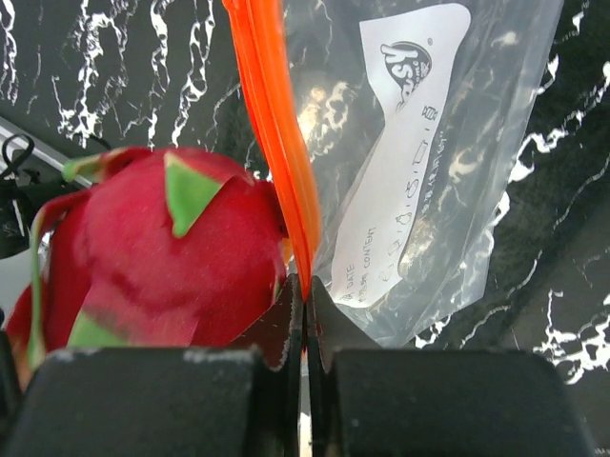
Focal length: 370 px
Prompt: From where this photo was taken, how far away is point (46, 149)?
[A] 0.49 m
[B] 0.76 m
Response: [A] 0.49 m

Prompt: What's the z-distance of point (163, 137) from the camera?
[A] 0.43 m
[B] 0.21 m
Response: [A] 0.43 m

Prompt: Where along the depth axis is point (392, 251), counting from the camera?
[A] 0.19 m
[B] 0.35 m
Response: [B] 0.35 m

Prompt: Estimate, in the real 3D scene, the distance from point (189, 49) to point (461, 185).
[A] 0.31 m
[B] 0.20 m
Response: [A] 0.31 m

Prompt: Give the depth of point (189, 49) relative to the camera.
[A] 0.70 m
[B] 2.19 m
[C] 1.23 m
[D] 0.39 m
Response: [D] 0.39 m

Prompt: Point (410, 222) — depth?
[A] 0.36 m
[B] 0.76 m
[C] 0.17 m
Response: [A] 0.36 m

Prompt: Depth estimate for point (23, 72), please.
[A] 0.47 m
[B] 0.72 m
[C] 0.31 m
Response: [A] 0.47 m

